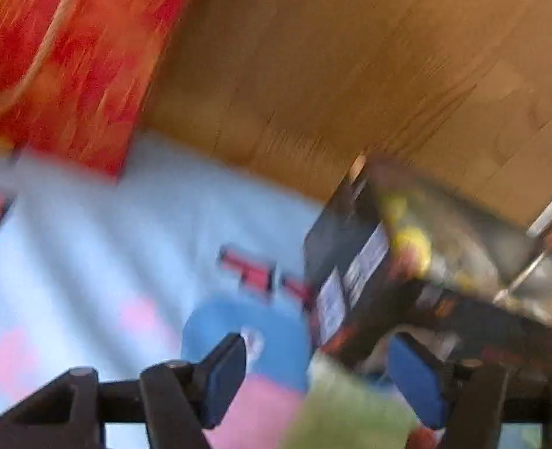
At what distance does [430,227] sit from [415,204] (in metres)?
0.023

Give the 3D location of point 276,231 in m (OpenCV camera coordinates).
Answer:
(0.000, 0.005, 0.304)

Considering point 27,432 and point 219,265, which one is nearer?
point 27,432

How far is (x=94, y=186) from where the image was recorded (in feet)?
0.830

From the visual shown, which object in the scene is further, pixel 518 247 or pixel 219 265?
pixel 518 247

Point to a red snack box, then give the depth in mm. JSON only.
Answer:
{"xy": [44, 14], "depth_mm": 188}

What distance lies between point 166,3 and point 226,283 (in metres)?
0.156

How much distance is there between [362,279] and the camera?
210 millimetres

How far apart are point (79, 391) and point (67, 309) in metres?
0.114

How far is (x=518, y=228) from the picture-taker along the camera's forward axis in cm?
32.0

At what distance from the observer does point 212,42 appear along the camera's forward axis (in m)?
0.317

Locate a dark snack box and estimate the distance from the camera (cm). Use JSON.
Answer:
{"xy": [372, 272], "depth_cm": 20.1}

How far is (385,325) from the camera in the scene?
202 mm

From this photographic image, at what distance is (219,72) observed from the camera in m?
0.332

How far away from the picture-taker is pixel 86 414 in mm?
72

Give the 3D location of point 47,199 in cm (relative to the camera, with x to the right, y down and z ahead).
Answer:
(-13.2, -1.5, 22.5)

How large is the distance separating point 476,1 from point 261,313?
28.1 centimetres

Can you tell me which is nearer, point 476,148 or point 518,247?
point 518,247

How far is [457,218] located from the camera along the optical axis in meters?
0.262

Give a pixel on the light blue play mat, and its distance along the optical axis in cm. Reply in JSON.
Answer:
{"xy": [92, 262], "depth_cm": 20.9}
